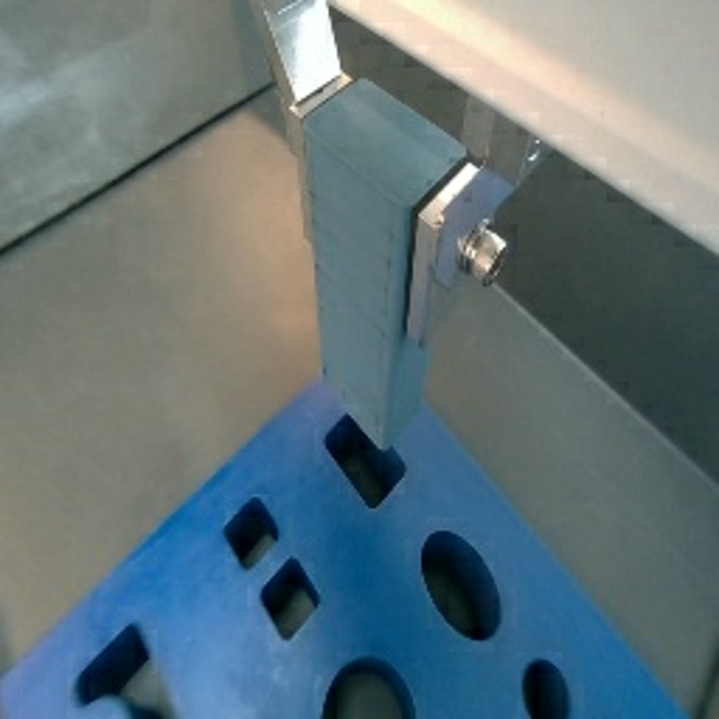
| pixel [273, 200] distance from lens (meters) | 0.407 |
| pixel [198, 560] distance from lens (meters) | 0.220 |
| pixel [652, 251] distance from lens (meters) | 0.273 |
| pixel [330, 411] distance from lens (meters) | 0.259 |
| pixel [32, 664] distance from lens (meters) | 0.199 |
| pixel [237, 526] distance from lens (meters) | 0.238 |
